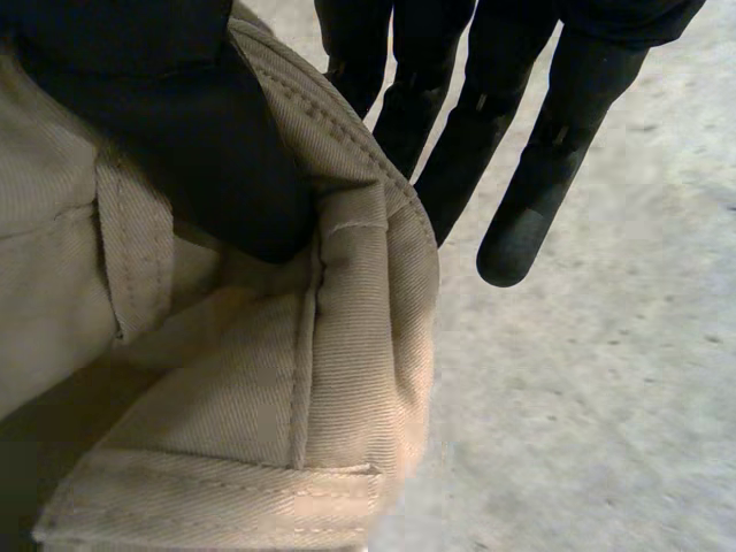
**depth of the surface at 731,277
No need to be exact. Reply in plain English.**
Depth: 0.48 m.

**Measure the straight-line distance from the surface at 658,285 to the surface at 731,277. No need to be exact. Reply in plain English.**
My estimate is 0.07 m.

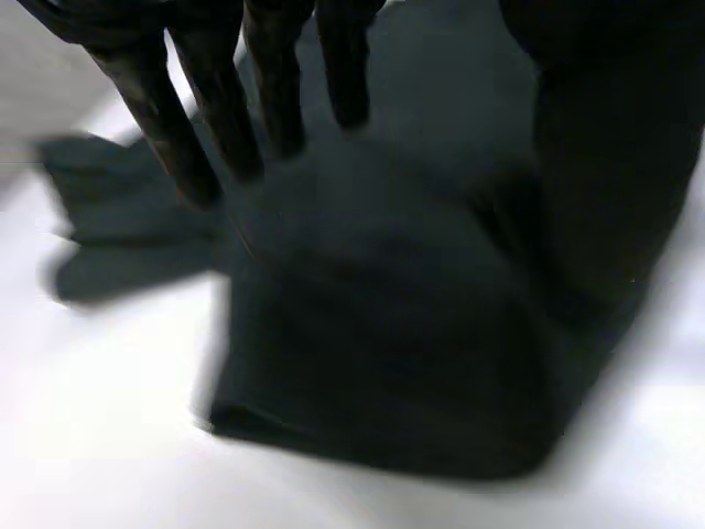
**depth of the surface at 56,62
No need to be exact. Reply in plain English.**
Depth: 0.68 m.

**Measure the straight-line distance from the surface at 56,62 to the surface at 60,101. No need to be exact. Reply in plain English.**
My estimate is 0.06 m.

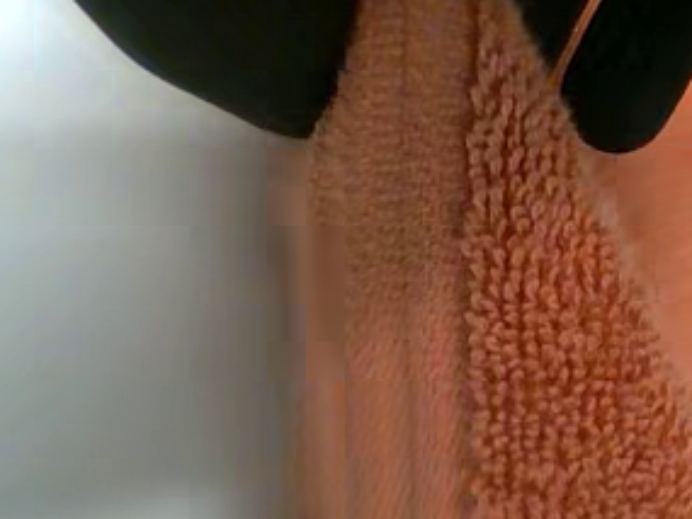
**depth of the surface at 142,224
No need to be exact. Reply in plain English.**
Depth: 0.18 m.

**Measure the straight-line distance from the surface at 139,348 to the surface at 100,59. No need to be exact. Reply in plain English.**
My estimate is 0.06 m.

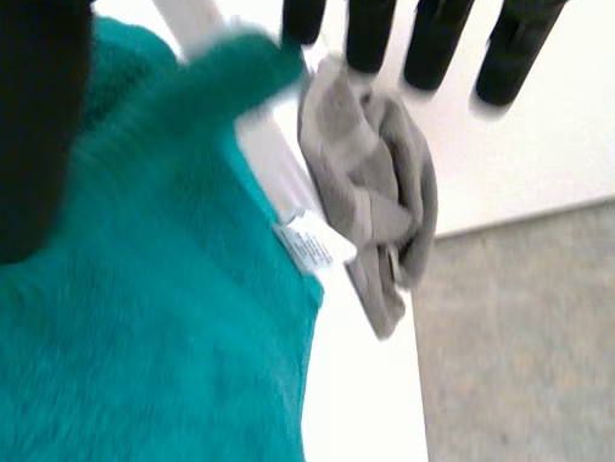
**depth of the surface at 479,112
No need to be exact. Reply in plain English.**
Depth: 0.71 m.

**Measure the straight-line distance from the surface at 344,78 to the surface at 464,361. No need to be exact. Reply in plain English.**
My estimate is 0.46 m.

